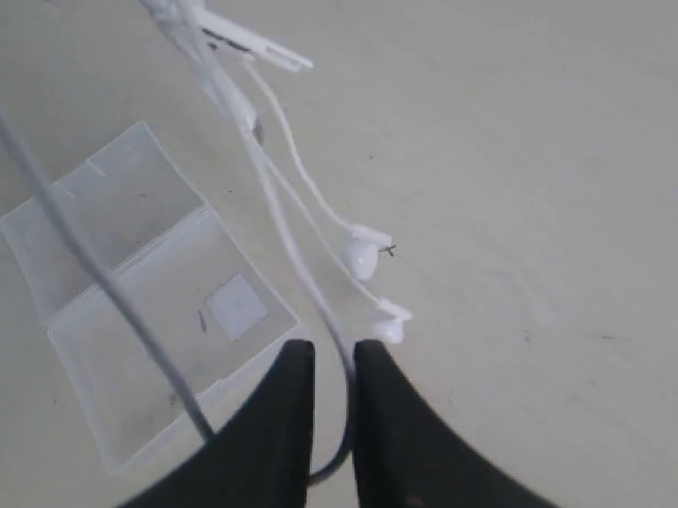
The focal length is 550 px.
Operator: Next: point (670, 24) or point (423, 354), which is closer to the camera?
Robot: point (423, 354)
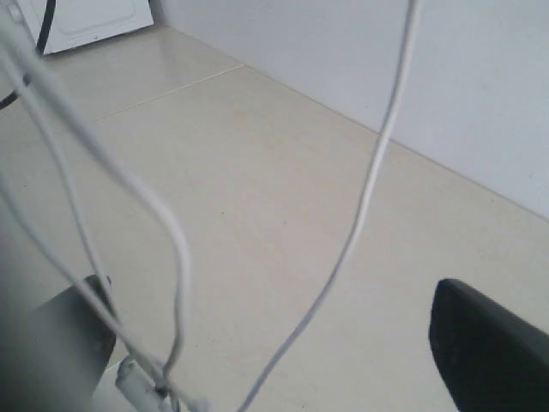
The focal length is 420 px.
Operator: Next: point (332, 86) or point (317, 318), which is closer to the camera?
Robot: point (317, 318)
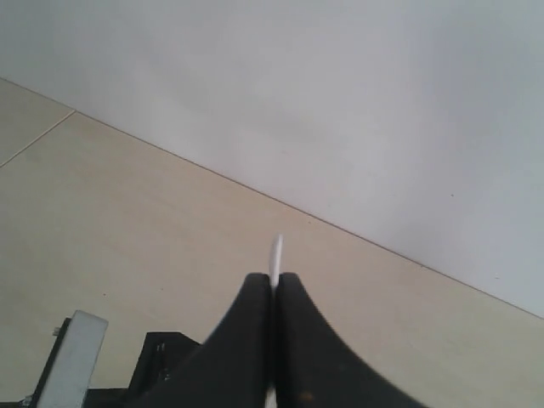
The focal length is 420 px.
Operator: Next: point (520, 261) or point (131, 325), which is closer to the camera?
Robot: point (520, 261)
